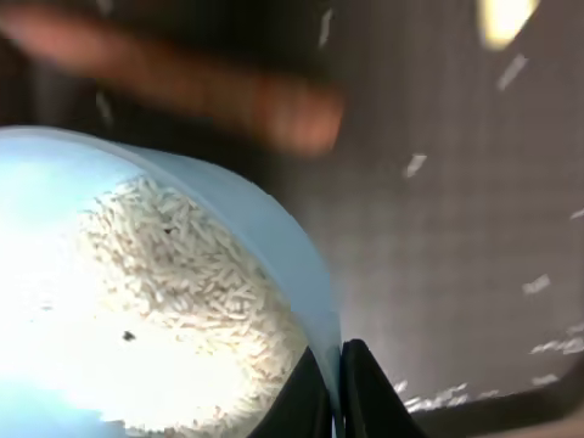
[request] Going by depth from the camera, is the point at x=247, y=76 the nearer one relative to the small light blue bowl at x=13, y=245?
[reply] nope
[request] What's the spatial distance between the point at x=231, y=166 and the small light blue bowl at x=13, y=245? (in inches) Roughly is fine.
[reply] The estimated distance from the small light blue bowl at x=13, y=245 to the point at x=231, y=166 is 3 in.
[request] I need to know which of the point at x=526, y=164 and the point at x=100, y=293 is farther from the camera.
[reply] Comparing how far the point at x=526, y=164 and the point at x=100, y=293 are from the camera, the farther is the point at x=526, y=164.
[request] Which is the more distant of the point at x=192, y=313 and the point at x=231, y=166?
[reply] Between the point at x=192, y=313 and the point at x=231, y=166, the one lying at greater depth is the point at x=231, y=166.
